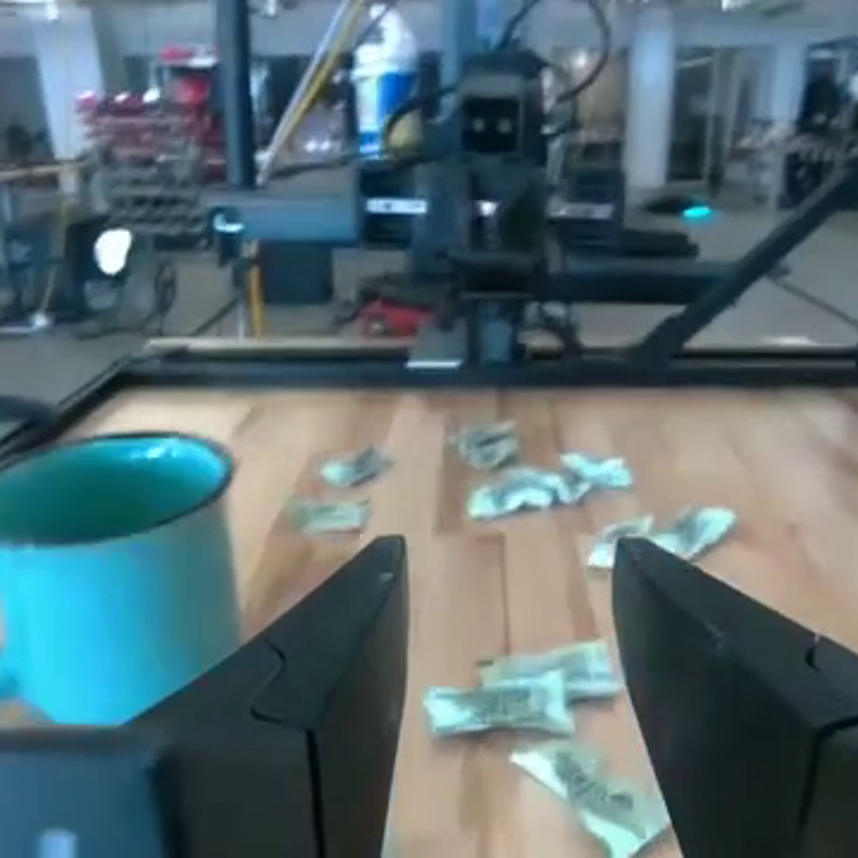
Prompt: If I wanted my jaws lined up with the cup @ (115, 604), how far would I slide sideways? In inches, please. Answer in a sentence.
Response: Lining my fingers up with the cup @ (115, 604) takes a sideways move of 5.4 in to the left.

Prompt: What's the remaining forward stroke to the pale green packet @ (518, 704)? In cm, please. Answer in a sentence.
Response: The forward distance from the fingertips along the gripper's axis to the pale green packet @ (518, 704) is 17.6 cm.

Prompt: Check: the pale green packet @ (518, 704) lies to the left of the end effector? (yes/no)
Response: no

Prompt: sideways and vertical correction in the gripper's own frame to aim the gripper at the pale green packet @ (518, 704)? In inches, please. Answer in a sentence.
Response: Aligning the claw with the pale green packet @ (518, 704) in the gripper's frame takes 0.8 in to the right and 6.5 in down.

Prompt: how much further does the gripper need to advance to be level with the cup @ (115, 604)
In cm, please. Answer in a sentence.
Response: The along-axis distance from the fingertips to the cup @ (115, 604) works out to 15.8 cm.

